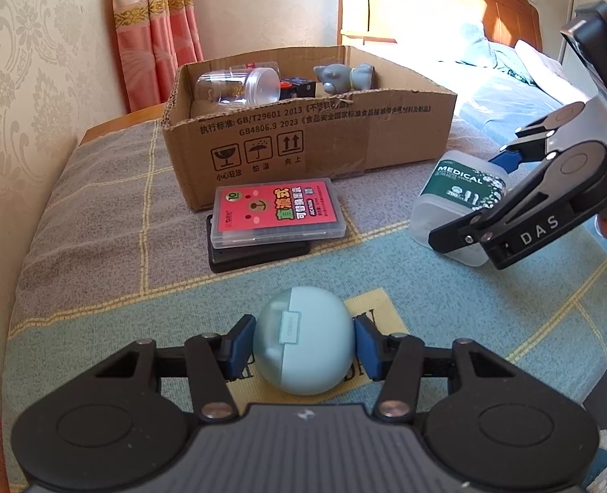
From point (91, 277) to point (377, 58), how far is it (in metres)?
0.399

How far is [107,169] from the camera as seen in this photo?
275 mm

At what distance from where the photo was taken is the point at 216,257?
0.627 ft

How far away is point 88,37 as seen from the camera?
396 mm

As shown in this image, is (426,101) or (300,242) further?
(426,101)

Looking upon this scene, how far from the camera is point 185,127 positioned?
17.7cm

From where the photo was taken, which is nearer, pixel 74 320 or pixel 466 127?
pixel 74 320

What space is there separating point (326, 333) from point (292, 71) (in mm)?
398

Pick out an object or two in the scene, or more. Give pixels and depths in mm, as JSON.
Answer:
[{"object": "desk", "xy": [106, 204], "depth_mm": 235}]

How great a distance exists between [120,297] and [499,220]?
237 millimetres

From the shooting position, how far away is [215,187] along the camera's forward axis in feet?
0.724

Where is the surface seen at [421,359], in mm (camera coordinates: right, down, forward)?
(35, 34, 81)

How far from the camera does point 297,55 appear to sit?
37.8 cm

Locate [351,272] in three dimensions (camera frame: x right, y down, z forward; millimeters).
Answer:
(31, 17, 194)

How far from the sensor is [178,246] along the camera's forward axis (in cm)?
21.0

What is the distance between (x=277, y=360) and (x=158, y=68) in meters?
0.889

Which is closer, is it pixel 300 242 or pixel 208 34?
pixel 300 242

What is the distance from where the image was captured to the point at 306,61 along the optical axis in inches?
15.27
